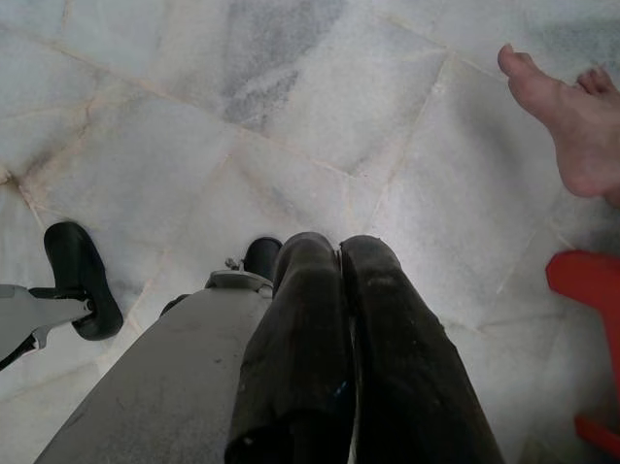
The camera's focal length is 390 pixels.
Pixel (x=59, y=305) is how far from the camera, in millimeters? 495 millimeters
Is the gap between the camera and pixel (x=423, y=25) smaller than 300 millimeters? No
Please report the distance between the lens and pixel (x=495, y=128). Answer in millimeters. 624 millimeters
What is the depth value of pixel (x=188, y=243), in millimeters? 624 millimeters
